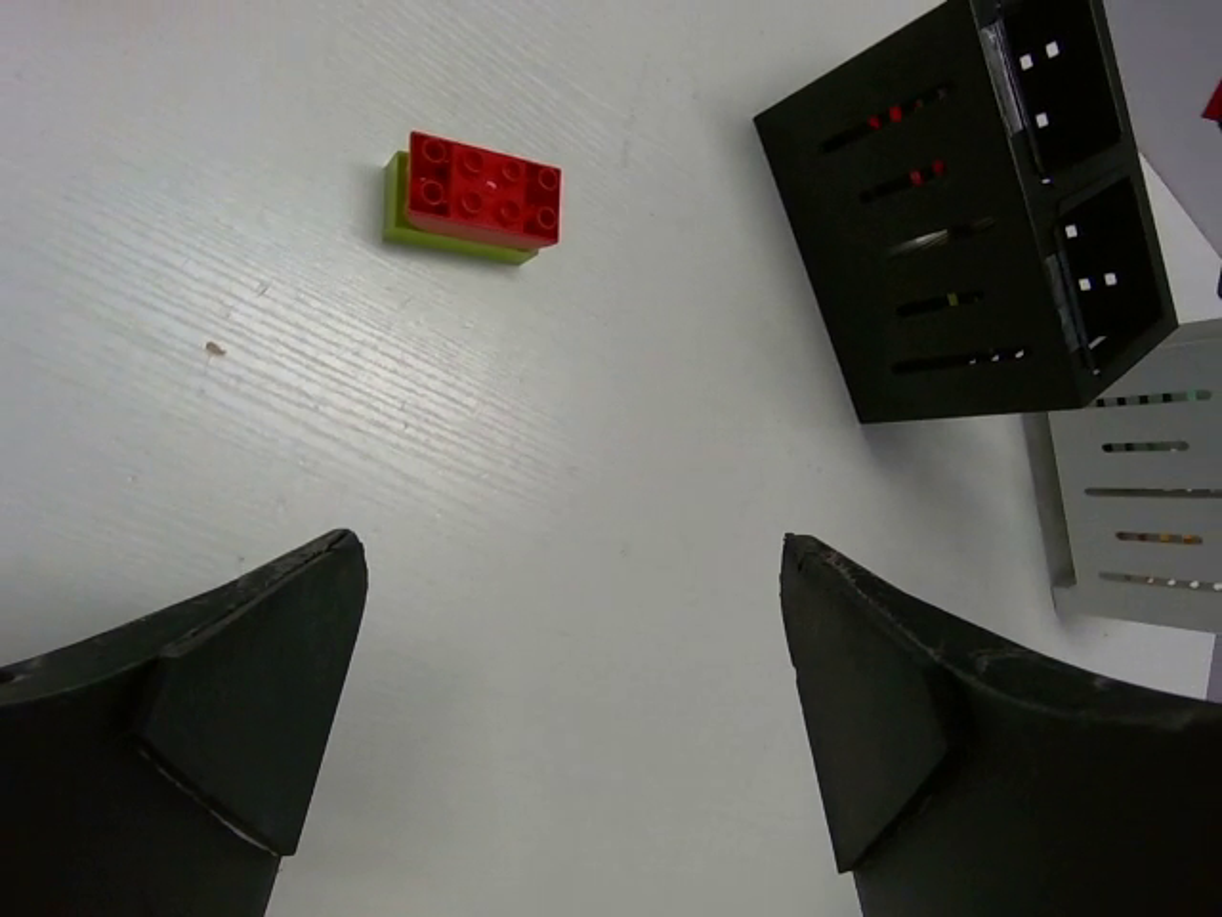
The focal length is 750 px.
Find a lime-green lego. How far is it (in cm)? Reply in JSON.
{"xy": [396, 230], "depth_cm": 30.2}
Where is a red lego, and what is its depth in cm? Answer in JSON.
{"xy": [468, 191], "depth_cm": 28.8}
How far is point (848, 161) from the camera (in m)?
0.379
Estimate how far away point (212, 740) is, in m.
0.092
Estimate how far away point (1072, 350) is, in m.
0.337
